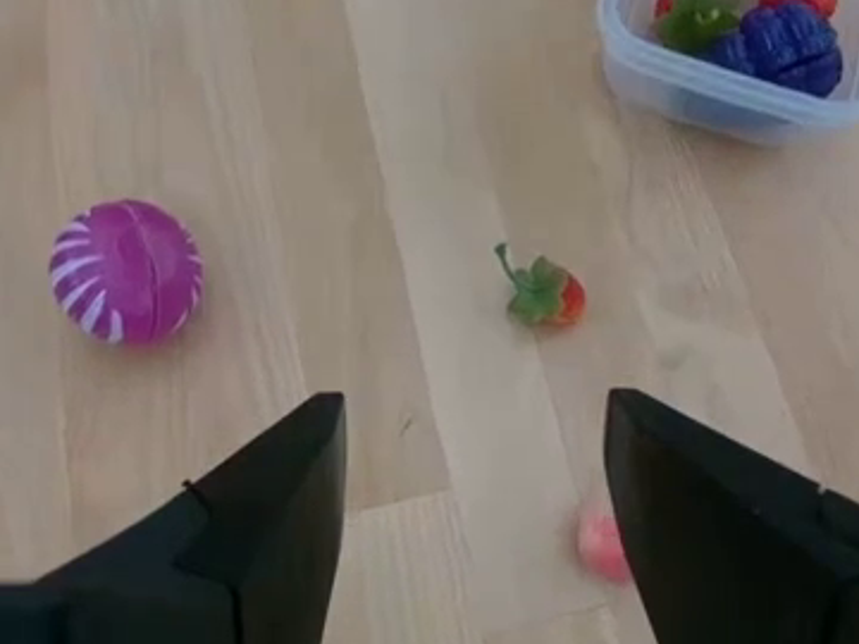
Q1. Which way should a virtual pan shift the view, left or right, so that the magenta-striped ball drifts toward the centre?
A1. left

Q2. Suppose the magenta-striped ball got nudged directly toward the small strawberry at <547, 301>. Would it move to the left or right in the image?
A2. right

